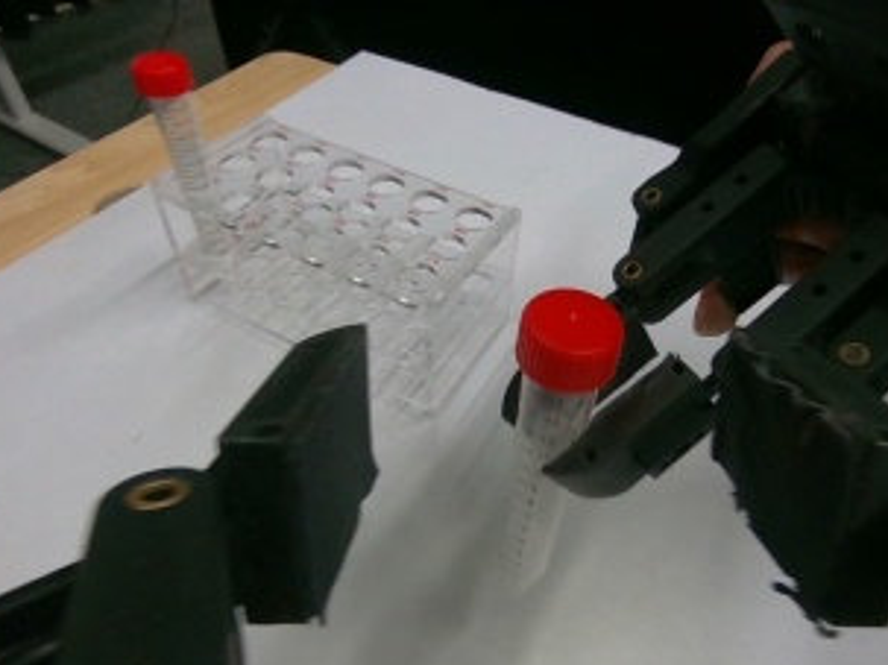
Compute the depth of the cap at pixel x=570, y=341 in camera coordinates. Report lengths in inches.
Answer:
Close to 4.9 inches.
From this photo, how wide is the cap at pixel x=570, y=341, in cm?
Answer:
About 2.0 centimetres, judging by the image.
